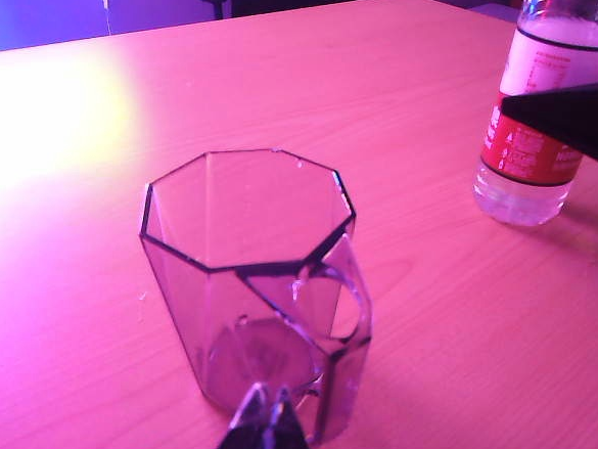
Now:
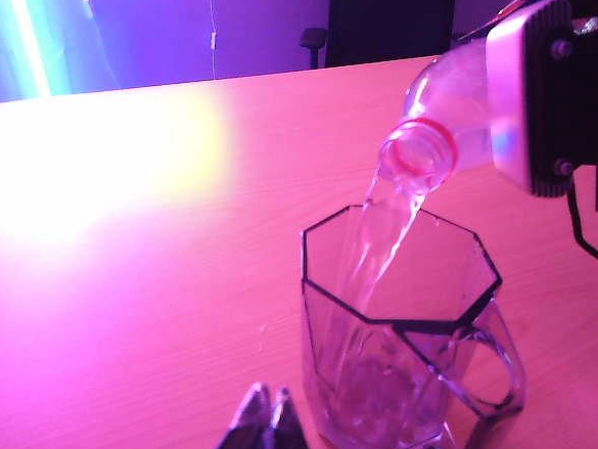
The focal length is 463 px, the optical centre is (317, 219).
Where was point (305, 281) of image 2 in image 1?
[144, 237]
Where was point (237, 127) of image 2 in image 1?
[119, 86]
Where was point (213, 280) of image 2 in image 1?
[86, 252]
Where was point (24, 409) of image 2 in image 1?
out of view
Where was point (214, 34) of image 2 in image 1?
out of view
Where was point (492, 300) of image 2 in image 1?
[345, 235]
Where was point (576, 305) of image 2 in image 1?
[459, 238]
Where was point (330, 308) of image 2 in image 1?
[171, 262]
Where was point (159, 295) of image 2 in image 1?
[24, 274]
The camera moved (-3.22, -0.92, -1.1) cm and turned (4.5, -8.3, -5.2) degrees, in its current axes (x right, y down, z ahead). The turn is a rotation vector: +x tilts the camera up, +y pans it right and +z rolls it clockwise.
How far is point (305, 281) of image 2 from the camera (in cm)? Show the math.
In image 1: (144, 237)
Lens distortion: small
With the camera's turn undone = (144, 237) rotated by (-4.5, 8.3, 5.2) degrees = (214, 260)
Shift in x = 214 - 305 = -91 px
Pixels from centre = 214 - 317 = -103 px
Depth = (focal length * move right - pixels from centre * move ahead) / shift = (463 * (-3.22) - (-103) * (-1.1)) / (-91) = (-1490.86 - 113.3) / (-91) = -1604.16 / (-91) = 17.6 cm
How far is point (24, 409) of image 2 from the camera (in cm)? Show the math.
In image 1: out of view, so can't triangulate
Depth by eye ≈ 24.0 cm
